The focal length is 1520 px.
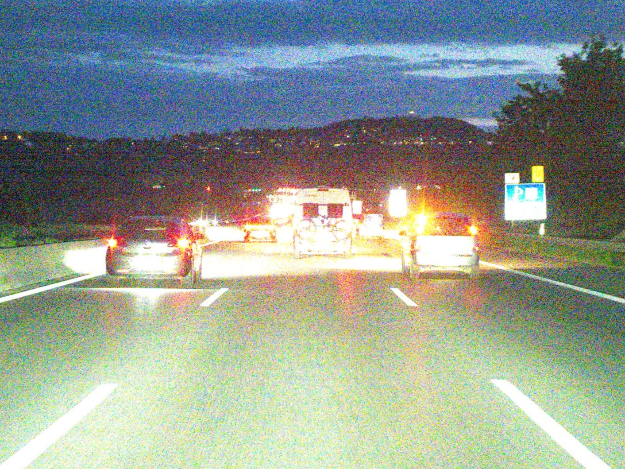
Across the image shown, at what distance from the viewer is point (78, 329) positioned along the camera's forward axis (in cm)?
1990

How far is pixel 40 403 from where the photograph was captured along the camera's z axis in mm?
12249

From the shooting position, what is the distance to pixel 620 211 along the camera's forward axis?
75647 millimetres

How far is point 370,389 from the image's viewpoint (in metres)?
13.4

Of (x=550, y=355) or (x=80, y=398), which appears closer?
(x=80, y=398)

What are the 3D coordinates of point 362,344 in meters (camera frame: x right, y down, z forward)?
(0.60, 1.30, 18.09)

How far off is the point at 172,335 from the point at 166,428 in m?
8.27

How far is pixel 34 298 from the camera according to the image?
26.3 m

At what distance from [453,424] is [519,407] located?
1.06 metres

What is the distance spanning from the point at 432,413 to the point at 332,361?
4.36 m

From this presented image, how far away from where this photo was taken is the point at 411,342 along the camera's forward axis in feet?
60.6

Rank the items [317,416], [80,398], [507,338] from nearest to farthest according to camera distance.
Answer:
[317,416], [80,398], [507,338]

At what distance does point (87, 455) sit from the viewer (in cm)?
962

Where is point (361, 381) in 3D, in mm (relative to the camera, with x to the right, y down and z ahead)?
(459, 1352, 14098)

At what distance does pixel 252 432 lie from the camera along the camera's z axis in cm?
1071

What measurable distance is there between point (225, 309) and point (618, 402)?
41.3ft

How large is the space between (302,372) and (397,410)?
2.92 meters

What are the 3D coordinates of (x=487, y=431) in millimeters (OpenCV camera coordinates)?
(1253, 1405, 10884)

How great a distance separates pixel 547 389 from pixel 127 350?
17.3ft

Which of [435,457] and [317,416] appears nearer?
[435,457]

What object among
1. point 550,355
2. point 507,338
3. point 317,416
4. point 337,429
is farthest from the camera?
point 507,338

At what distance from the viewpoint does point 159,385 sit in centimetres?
1365

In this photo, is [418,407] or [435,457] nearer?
[435,457]
